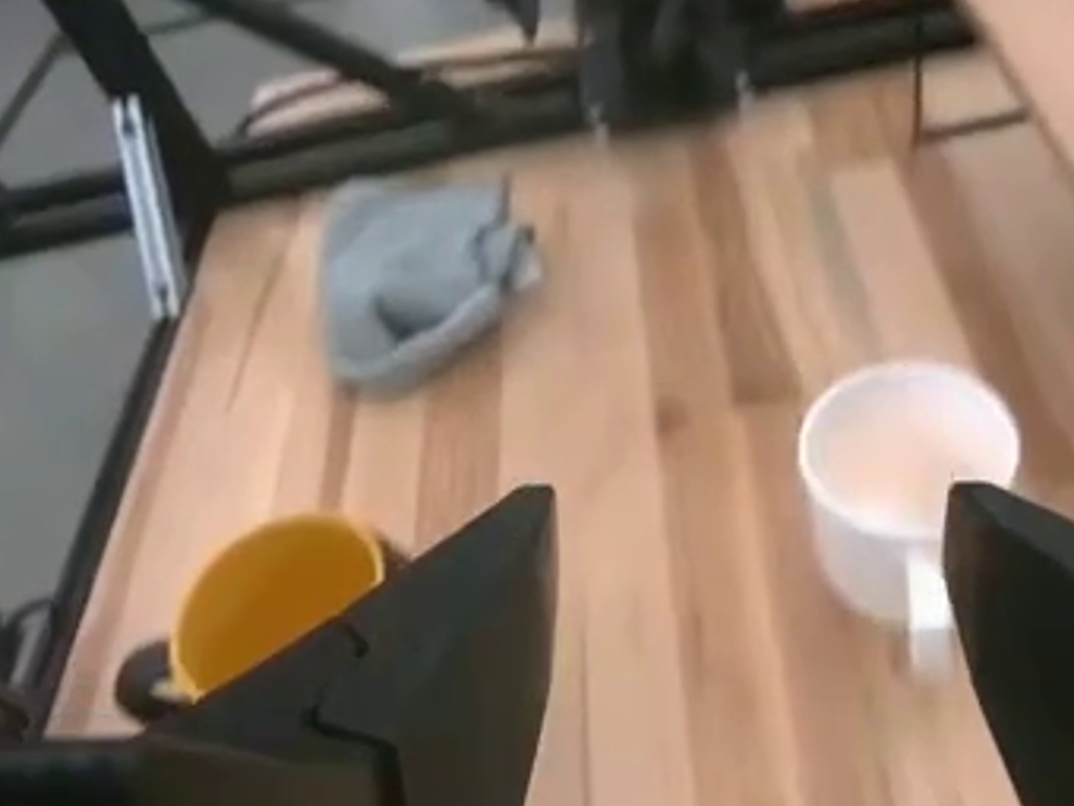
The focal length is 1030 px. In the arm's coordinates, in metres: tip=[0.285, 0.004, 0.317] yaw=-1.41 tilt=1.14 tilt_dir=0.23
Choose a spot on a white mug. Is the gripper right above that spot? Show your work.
White mug: at (908, 431)
Going straight down, the gripper lands: below the picture
Offset right in the picture ≈ 0.057 m
Offset up in the picture ≈ 0.223 m
Picture right, in the arm's axes = (cos(yaw), sin(yaw)) = (cos(-1.41), sin(-1.41)) = (0.160, -0.987)
Picture up, in the arm's axes = (-sin(yaw), cos(yaw)) = (0.987, 0.160)
Move = offset right × picture right + offset up × picture up = 0.057 × (0.160, -0.987) + 0.223 × (0.987, 0.160) = (0.229, -0.021) m
Goal = tip + move = (0.285, 0.004) + (0.229, -0.021) = (0.514, -0.017) m
Distance to move = √(0.229² + (-0.021)²) = 0.230 m
Lined up (within 0.02 m)? 0.230 ≥ 0.02, so no
